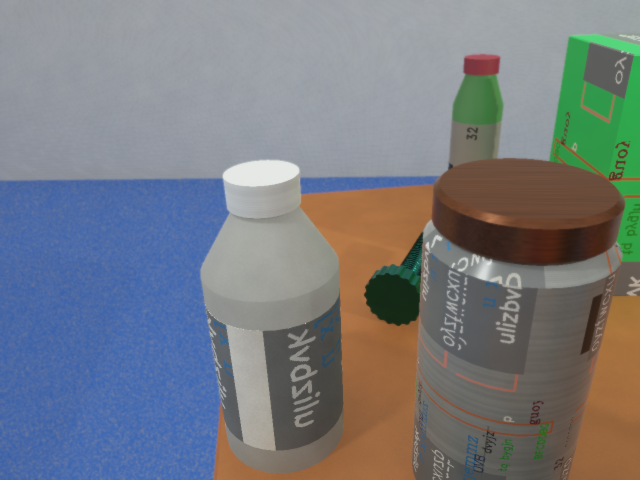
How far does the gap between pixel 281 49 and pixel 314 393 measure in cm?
262.1

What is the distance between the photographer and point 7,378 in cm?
154.6

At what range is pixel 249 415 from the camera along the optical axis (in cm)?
23.2

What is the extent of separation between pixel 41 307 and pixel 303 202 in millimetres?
1676

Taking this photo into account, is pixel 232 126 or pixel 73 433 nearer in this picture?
pixel 73 433

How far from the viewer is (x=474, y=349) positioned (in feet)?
0.574

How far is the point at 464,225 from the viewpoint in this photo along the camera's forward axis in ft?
0.537

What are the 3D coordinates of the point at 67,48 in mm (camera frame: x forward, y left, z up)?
(2728, 1289, 977)

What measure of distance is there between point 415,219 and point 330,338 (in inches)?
10.89

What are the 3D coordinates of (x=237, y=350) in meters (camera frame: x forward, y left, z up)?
(0.217, 0.034, -0.045)

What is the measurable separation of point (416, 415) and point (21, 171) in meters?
3.375

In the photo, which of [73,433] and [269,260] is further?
[73,433]

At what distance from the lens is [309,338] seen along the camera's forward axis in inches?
8.53

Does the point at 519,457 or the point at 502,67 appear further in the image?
the point at 502,67

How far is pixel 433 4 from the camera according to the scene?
98.19 inches

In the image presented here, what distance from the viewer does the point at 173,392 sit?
146.5 cm

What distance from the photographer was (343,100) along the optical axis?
2.730 metres
